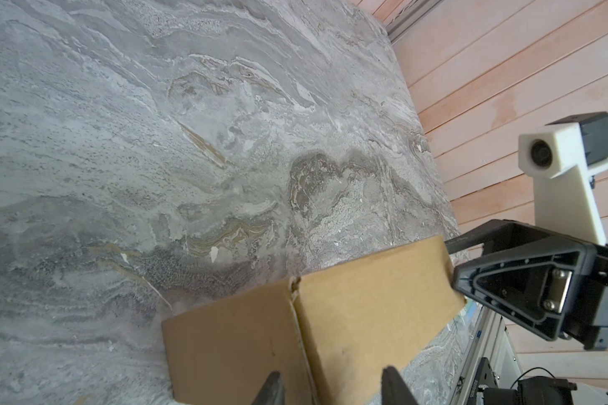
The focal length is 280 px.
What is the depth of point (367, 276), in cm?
13.4
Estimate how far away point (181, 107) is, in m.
0.250
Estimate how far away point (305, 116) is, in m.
0.372
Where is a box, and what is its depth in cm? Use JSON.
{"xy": [330, 324], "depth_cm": 10.6}
